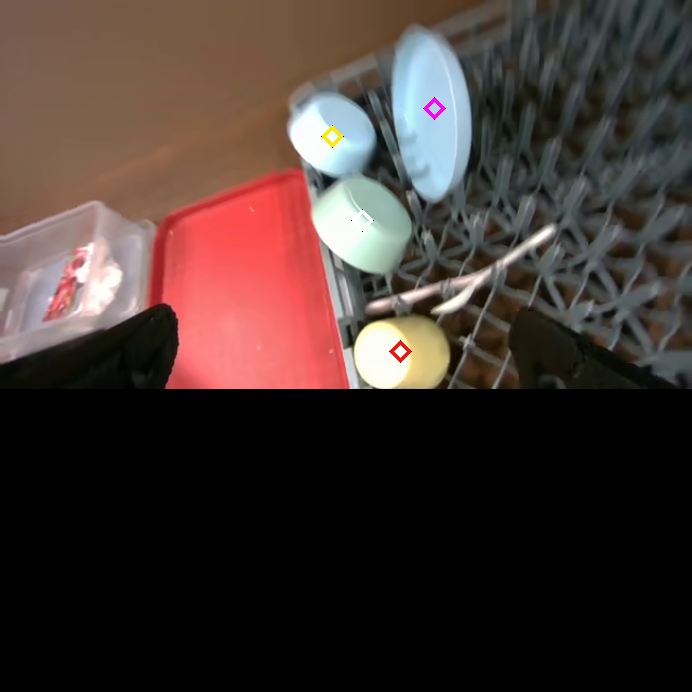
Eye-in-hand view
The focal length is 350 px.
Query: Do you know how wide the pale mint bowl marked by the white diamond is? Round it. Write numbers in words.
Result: eleven centimetres
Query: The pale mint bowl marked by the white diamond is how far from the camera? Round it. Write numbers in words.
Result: thirty-six centimetres
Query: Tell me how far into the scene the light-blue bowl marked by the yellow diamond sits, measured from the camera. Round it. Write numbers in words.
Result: forty-three centimetres
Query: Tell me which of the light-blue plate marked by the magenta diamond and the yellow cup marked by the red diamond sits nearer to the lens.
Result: the yellow cup
